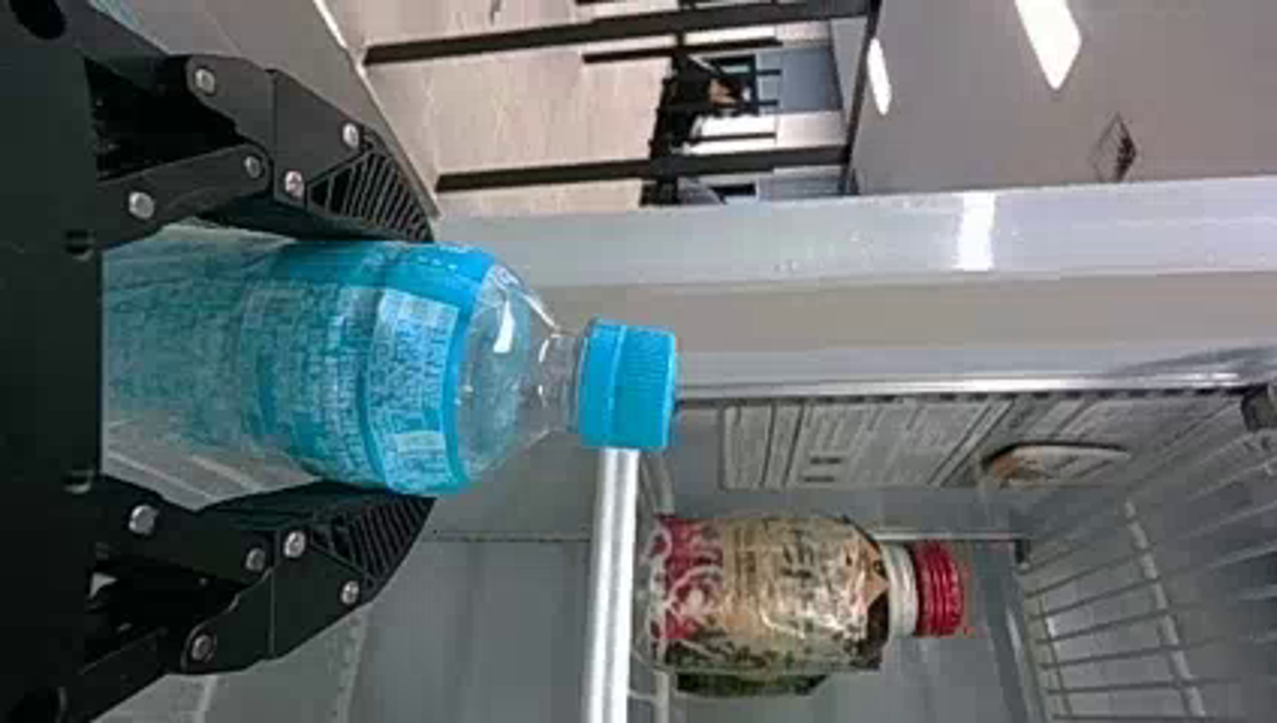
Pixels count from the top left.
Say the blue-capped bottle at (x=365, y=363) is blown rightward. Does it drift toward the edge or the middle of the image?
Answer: the middle
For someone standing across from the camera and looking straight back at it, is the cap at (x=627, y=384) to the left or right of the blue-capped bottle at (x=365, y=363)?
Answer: left
